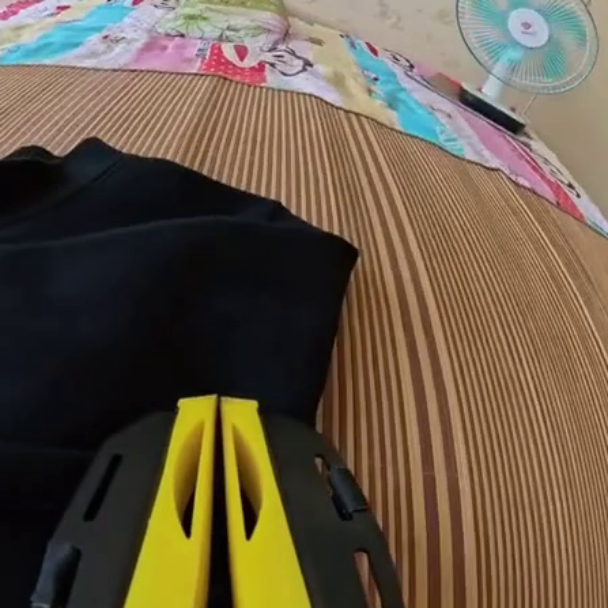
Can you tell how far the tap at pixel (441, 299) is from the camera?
tap not visible
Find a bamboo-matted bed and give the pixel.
(516, 401)
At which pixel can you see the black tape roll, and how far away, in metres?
no black tape roll in view
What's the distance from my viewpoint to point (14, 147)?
0.276 meters
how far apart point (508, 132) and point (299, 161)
0.822 meters
